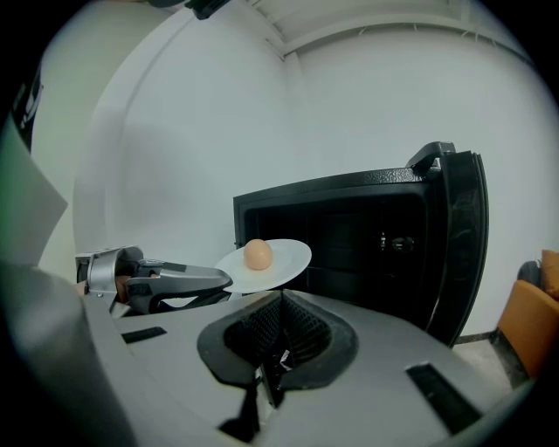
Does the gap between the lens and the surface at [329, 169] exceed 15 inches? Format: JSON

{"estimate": true}

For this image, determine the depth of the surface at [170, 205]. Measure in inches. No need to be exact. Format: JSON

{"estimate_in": 13}

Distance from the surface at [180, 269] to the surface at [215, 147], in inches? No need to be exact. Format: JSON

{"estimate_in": 19}

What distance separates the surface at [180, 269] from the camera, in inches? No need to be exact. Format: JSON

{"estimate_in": 4}

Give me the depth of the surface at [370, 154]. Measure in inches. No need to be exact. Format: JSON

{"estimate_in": 26}

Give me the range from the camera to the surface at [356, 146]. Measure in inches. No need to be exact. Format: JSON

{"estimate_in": 27}

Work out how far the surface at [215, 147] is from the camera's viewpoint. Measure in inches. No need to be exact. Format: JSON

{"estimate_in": 17}

